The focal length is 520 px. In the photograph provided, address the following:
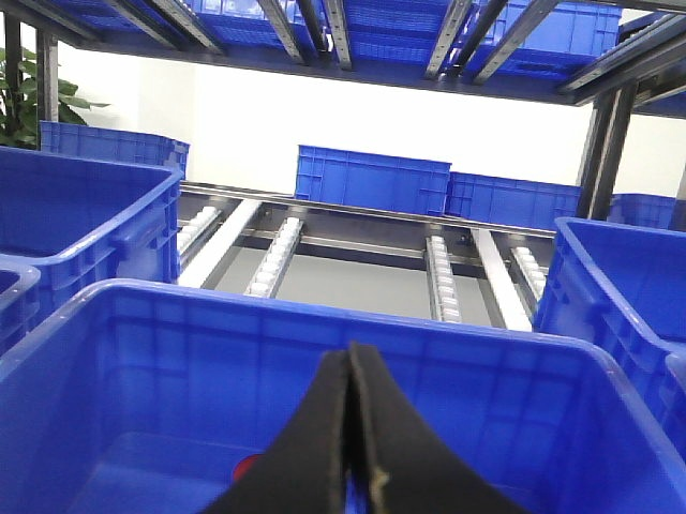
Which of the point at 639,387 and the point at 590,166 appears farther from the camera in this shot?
the point at 590,166

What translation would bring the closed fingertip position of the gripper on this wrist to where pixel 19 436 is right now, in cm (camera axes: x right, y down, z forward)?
(-21.3, 9.2, 22.6)

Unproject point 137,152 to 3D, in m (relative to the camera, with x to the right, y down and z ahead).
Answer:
(-0.661, -0.294, 1.664)

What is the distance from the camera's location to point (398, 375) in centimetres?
43.4

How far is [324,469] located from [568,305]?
0.608m

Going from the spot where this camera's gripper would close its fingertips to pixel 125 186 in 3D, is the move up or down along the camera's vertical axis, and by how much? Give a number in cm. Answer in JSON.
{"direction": "up", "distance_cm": 11.2}

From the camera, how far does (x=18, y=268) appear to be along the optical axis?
0.432 m

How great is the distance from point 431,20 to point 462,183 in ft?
1.533

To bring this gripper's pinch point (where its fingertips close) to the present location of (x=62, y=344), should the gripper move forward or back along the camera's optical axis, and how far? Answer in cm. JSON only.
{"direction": "forward", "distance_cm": 26.3}

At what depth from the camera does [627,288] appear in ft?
2.287

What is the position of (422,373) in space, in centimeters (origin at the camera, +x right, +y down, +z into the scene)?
(6.2, 10.4, 43.1)

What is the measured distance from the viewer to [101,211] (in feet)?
2.423

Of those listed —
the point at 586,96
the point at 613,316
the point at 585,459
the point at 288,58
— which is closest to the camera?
the point at 585,459

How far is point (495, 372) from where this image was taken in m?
0.425

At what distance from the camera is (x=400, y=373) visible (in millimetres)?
432

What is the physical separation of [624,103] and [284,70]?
3.300 ft

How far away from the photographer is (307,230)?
3.372ft

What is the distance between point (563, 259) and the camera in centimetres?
61.9

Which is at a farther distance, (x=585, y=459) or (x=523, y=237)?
(x=523, y=237)

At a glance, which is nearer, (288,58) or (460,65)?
(460,65)

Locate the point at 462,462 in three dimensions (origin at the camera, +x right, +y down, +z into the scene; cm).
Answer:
(1.6, 3.0, 7.2)

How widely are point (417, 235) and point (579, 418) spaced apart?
621 millimetres

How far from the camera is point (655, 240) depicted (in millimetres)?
674

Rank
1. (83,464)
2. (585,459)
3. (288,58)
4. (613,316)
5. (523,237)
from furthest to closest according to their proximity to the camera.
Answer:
(288,58)
(523,237)
(613,316)
(83,464)
(585,459)

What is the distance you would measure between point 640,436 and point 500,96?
4.705 ft

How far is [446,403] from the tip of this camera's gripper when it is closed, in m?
0.348

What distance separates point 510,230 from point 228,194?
0.550 m
